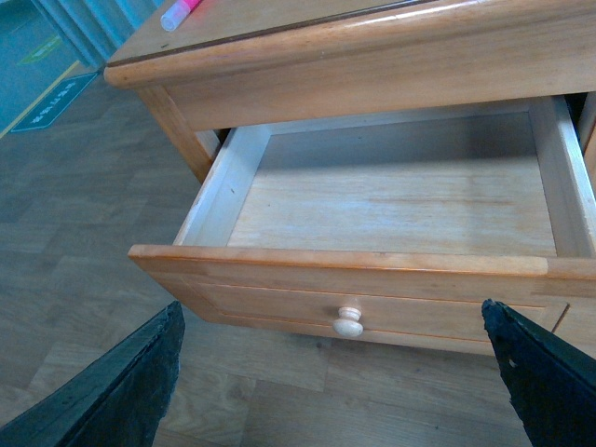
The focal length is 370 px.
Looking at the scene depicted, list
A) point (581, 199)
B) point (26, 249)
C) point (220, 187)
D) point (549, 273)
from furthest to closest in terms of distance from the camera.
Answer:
point (26, 249), point (220, 187), point (581, 199), point (549, 273)

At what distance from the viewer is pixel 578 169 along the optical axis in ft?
0.951

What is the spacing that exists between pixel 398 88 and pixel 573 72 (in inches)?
4.86

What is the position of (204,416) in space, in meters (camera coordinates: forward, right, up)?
(0.635, -0.162, -0.326)

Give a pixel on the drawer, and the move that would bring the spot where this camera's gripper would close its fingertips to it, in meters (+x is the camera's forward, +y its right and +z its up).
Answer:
(372, 265), offset (0.143, 0.041, -0.002)

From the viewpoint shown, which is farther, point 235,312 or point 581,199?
point 235,312

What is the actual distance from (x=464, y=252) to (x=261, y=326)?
21.4 centimetres

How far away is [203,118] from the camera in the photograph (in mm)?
390

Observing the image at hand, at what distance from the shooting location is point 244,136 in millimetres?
471

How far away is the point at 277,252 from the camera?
0.270 meters

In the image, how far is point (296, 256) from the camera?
10.35 inches

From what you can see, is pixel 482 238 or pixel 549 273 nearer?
pixel 549 273

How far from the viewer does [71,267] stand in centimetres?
99.2

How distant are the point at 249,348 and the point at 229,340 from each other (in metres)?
0.048

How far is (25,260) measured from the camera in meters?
1.074

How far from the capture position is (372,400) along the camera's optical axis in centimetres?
57.0

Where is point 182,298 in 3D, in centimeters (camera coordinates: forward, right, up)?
(37.2, -11.7, -7.1)

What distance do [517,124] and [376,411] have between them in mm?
439
